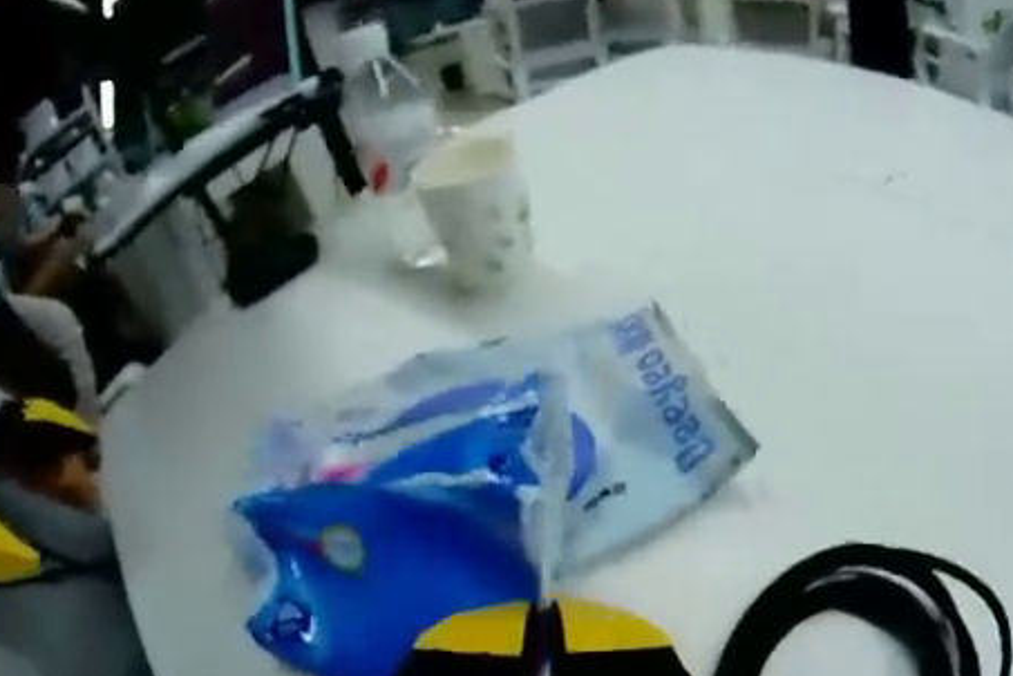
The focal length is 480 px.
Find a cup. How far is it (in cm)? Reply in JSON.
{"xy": [468, 182], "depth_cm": 22.6}
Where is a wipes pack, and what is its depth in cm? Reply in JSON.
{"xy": [484, 473], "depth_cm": 13.6}
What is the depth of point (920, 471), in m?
0.15
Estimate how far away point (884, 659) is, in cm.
10.7
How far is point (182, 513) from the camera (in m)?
0.23
